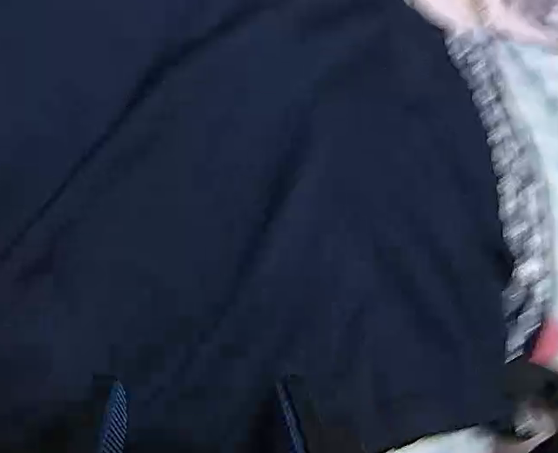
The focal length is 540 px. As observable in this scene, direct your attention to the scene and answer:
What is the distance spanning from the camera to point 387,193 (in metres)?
0.19

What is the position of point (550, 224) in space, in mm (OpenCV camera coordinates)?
(152, -3, 270)

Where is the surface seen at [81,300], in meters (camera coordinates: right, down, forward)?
(-0.043, 0.016, 0.111)

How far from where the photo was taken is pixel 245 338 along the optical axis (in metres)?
0.13

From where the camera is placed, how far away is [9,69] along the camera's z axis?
0.400 feet

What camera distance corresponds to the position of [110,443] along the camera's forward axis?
0.297 feet

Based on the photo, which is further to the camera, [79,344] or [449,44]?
[449,44]

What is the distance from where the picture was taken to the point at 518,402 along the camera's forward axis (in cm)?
20.3

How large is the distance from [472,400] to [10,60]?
0.619ft

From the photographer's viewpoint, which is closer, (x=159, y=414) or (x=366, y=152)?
(x=159, y=414)

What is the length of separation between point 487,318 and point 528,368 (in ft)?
0.13

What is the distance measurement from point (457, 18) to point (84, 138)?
370mm

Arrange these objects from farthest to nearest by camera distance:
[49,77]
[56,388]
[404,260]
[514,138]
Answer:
[514,138] > [404,260] > [49,77] > [56,388]

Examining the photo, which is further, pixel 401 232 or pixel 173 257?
pixel 401 232

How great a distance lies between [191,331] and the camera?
0.12 m

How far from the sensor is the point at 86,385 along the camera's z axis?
0.10m

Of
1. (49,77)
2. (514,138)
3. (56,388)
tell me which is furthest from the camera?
(514,138)

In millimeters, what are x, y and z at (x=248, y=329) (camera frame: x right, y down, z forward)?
(-8, 26, 134)

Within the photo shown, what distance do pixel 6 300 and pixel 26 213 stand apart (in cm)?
2.1

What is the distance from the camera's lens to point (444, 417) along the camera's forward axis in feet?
0.56

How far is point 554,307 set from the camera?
0.26 m

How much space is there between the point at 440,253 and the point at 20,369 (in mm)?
152

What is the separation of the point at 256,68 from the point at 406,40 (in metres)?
0.12
